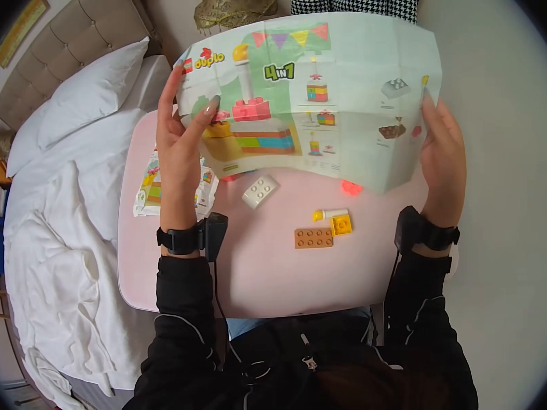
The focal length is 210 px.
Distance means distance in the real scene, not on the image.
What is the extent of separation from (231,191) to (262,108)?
205 millimetres

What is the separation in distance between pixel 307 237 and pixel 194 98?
0.872ft

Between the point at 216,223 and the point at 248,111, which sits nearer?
the point at 248,111

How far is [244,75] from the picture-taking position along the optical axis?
0.593 ft

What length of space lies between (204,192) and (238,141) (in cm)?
12.9

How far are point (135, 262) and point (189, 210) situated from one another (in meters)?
0.24

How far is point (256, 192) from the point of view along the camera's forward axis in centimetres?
35.5

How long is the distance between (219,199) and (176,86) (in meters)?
0.22

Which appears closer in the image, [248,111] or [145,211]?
[248,111]

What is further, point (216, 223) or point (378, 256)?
point (378, 256)

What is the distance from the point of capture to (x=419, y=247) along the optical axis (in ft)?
0.79

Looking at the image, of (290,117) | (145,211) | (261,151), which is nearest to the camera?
(290,117)

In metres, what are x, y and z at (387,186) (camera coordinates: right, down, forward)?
(0.133, -0.023, 0.218)

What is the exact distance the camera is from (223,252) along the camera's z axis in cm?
35.4

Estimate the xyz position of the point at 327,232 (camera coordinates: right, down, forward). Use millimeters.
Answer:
(90, 46, 344)

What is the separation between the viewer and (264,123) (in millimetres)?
215

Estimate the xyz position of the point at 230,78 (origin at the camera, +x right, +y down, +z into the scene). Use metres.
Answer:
(-0.044, -0.131, 0.185)

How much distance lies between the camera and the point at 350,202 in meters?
0.36

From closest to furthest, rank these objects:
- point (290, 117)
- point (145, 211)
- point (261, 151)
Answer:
point (290, 117) → point (261, 151) → point (145, 211)

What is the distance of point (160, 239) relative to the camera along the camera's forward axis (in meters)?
0.24

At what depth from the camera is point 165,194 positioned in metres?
0.22

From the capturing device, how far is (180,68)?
182mm

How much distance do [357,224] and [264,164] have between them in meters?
0.20
